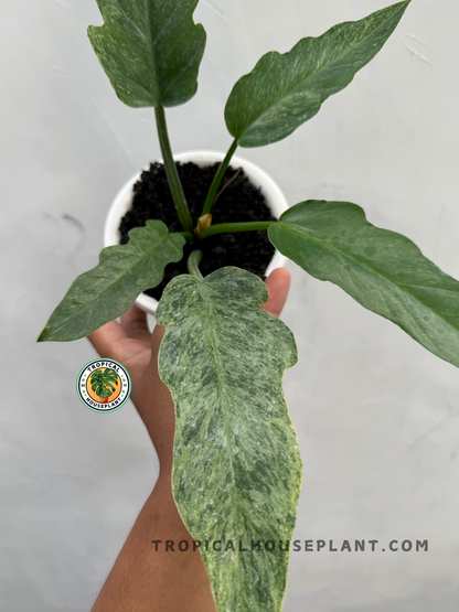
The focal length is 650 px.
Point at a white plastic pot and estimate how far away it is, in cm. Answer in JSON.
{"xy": [199, 160], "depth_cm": 44.1}
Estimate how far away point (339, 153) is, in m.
0.51
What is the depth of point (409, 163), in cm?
51.2
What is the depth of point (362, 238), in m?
0.32
